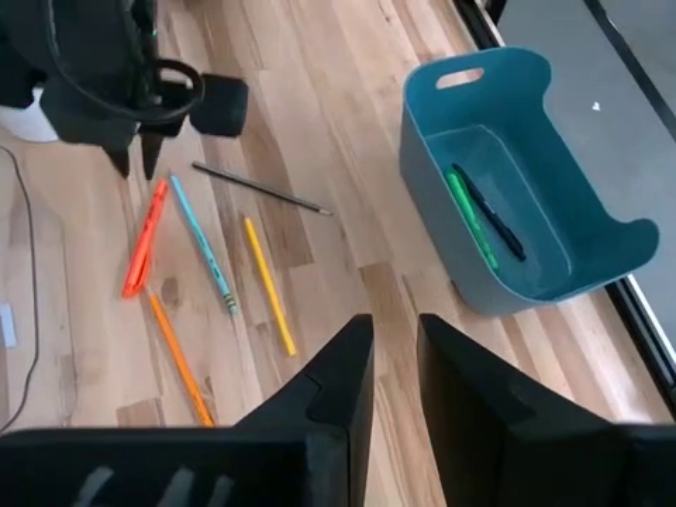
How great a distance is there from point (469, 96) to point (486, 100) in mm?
27

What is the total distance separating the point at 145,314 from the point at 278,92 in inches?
12.64

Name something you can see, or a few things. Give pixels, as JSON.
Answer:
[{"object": "bright green pen", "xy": [471, 211]}]

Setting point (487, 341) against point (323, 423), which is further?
point (487, 341)

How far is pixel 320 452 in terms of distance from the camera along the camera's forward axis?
0.123 feet

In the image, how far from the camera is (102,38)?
0.831 feet

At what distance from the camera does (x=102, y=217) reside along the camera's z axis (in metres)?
0.508

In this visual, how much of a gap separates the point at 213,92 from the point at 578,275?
0.429 metres

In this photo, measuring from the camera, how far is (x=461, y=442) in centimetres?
7.5

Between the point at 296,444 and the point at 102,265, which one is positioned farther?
the point at 102,265

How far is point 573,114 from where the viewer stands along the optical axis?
5.951 feet

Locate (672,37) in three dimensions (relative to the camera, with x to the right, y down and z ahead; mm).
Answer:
(1575, -1018, 2067)

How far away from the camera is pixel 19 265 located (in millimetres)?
480

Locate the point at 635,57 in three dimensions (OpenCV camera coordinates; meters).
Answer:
(1.341, -0.884, 1.984)

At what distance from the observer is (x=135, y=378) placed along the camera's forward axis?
0.448 metres

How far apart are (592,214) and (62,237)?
57.7cm

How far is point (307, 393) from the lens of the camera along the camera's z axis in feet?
0.218

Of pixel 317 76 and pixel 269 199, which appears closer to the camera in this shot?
pixel 269 199
